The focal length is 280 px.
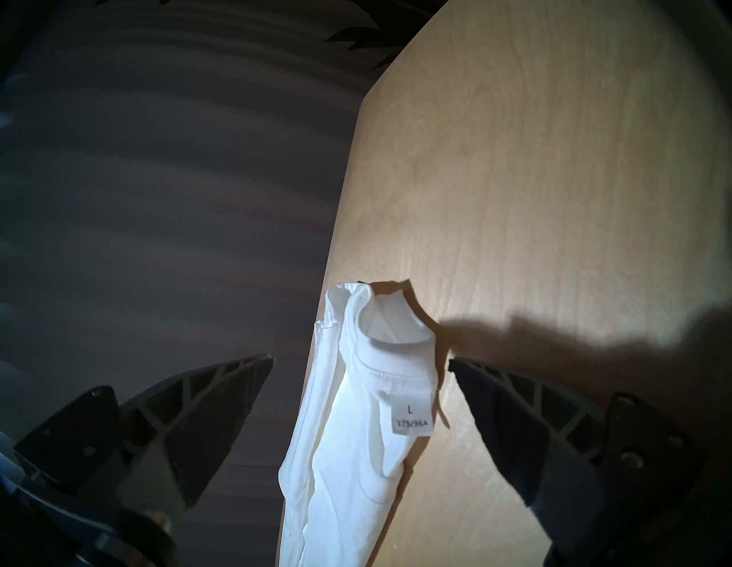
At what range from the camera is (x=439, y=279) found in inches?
6.28

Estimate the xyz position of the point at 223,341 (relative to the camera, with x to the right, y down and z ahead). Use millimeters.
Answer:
(-439, 194, 854)

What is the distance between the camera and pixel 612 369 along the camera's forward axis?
0.232ft

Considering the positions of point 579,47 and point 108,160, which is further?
point 108,160

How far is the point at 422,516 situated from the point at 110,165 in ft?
3.417

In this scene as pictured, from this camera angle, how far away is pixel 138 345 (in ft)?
2.520

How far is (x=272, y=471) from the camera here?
3.257 ft

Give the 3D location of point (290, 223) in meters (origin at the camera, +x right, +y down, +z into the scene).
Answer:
(-0.226, -0.179, 0.863)

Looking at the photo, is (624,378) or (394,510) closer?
(624,378)

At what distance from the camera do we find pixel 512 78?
124 mm

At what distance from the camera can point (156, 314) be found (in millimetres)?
776

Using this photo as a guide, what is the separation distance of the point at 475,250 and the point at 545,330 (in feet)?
0.178

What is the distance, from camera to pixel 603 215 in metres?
0.080

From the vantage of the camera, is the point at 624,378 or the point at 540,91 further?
the point at 540,91

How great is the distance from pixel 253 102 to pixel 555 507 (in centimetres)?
100.0

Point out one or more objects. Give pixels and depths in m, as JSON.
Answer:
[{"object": "printed label", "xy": [412, 413], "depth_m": 0.140}]

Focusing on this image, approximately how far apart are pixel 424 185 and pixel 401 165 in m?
0.053

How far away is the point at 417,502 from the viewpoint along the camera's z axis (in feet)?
0.454
